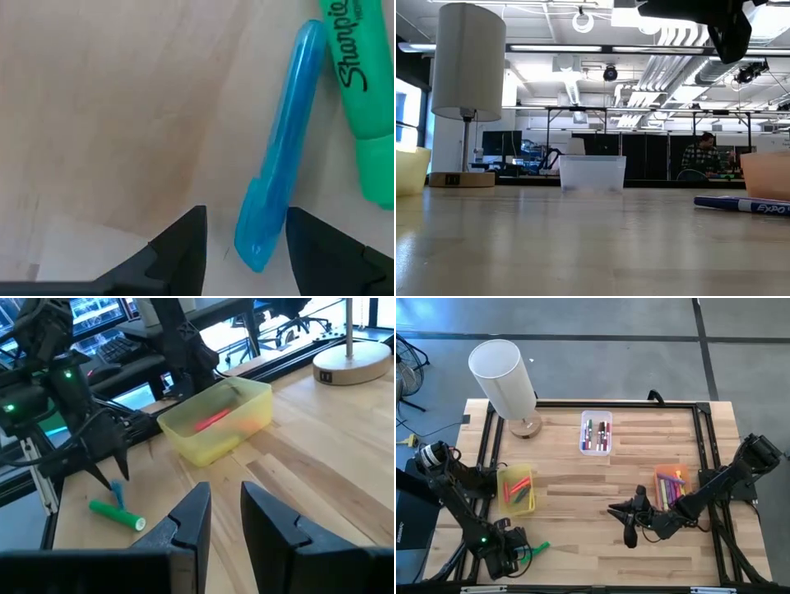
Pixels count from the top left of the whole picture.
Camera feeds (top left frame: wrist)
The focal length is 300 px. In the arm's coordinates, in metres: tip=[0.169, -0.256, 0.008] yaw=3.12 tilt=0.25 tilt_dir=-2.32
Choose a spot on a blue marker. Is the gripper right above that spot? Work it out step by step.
Blue marker: pixel (276, 190)
Where the gripper would land: (251, 223)
Offset right in the image ≈ 0.008 m
Offset up in the image ≈ 0.013 m
Image right, in the arm's axes = (cos(yaw), sin(yaw)) = (cos(3.12), sin(3.12)) = (-1.000, 0.022)
Image up, in the arm's axes = (-sin(yaw), cos(yaw)) = (-0.022, -1.000)
Move = offset right * image right + offset up * image up = 0.008 * (-1.000, 0.022) + 0.013 * (-0.022, -1.000) = (-0.008, -0.013) m
New position = tip + move = (0.169, -0.256) + (-0.008, -0.013) = (0.161, -0.269) m
Length of the move = sqrt((-0.008)^2 + (-0.013)^2) = 0.015 m
Lined up (within 0.02 m)? 0.015 < 0.02, so yes
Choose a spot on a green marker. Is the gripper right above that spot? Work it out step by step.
Green marker: pixel (369, 102)
Where the gripper would land: (251, 223)
Offset right in the image ≈ 0.036 m
Offset up in the image ≈ 0.043 m
Image right, in the arm's axes = (cos(yaw), sin(yaw)) = (cos(3.12), sin(3.12)) = (-1.000, 0.022)
Image up, in the arm's axes = (-sin(yaw), cos(yaw)) = (-0.022, -1.000)
Move = offset right * image right + offset up * image up = 0.036 * (-1.000, 0.022) + 0.043 * (-0.022, -1.000) = (-0.037, -0.042) m
New position = tip + move = (0.169, -0.256) + (-0.037, -0.042) = (0.132, -0.298) m
Length of the move = sqrt((-0.037)^2 + (-0.042)^2) = 0.056 m
Lined up (within 0.02 m)? 0.056 >= 0.02, so no
